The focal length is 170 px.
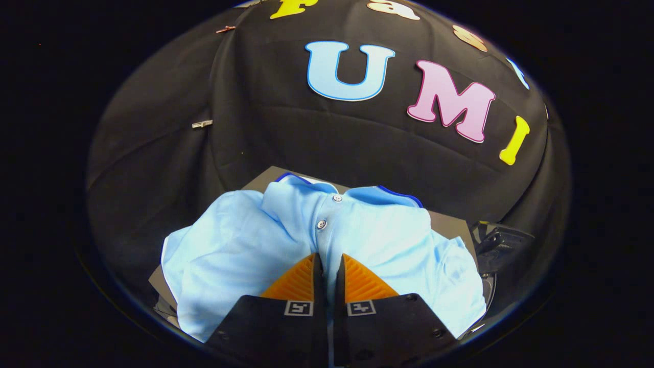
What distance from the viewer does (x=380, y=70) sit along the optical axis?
43.5cm

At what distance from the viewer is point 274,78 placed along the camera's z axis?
1.688ft

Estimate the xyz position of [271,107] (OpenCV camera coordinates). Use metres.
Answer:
(-0.264, -0.422, 0.612)

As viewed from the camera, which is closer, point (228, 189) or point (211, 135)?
point (211, 135)

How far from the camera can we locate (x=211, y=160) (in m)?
0.763

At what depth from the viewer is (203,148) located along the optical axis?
68.4cm

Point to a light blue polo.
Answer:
[245, 250]

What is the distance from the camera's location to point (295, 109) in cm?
60.7

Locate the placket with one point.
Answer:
[321,224]

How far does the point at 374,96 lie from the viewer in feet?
1.690

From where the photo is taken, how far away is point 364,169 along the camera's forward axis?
731mm

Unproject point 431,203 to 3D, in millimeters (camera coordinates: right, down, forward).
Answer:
(519, 71, 752)

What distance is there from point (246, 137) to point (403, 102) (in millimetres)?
748

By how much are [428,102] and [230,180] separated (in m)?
1.106

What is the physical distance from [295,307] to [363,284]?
4.9cm

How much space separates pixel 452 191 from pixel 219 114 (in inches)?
49.44

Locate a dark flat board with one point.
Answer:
[449,225]

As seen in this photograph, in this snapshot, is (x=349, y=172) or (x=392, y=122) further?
(x=349, y=172)

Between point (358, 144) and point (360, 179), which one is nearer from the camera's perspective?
point (358, 144)

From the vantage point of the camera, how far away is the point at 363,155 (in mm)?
689
